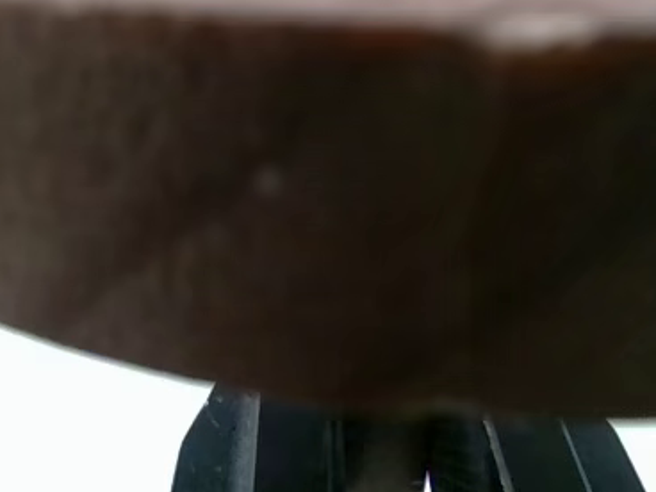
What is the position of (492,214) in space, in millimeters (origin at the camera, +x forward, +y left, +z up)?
(45, -11, 2)

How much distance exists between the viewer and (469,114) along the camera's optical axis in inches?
1.73

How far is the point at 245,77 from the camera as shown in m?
0.04

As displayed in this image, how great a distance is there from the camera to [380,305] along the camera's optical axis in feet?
0.16

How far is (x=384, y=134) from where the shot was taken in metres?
0.04

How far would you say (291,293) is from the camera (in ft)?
0.16

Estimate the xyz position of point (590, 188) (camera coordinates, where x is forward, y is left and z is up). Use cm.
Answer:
(4.5, -1.7, 0.4)

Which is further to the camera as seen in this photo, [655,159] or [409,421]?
[409,421]

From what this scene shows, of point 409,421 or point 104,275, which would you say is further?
point 409,421

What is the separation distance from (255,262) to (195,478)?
0.093 ft

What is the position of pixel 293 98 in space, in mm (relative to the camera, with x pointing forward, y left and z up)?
(44, 2, 9)

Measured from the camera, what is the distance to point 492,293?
0.05 meters

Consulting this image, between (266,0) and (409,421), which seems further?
(409,421)

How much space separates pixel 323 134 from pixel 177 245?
0.01m

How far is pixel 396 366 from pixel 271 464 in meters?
0.02

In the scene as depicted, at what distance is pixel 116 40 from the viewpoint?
44 mm

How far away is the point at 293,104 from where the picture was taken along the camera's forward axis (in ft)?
0.14

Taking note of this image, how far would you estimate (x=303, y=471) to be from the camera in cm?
6.4
